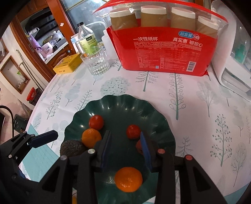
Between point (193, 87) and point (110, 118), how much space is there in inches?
9.18

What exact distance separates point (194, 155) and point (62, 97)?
0.434 meters

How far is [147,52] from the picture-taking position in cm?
20.4

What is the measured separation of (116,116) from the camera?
207 mm

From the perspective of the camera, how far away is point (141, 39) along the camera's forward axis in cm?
17.1

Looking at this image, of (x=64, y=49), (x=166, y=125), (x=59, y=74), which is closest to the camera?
(x=166, y=125)

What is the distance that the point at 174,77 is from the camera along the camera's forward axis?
0.240 metres

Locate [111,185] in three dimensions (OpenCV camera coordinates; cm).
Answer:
(-2.7, 15.0, 13.9)

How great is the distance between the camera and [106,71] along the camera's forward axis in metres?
0.315

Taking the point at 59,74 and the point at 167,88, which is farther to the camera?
the point at 59,74

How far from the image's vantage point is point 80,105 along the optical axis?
0.855ft

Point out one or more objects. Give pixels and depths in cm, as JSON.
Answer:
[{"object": "orange mandarin", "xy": [91, 137], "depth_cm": 16.3}, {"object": "dark green scalloped plate", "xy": [156, 113], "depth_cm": 17.6}]

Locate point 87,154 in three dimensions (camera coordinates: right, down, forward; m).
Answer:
(-0.033, 0.040, 0.071)

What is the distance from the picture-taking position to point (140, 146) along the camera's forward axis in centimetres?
14.6

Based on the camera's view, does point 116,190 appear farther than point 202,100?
No

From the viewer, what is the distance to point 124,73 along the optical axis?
291mm

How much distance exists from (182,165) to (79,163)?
86mm

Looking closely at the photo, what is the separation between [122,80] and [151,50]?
11.9 centimetres
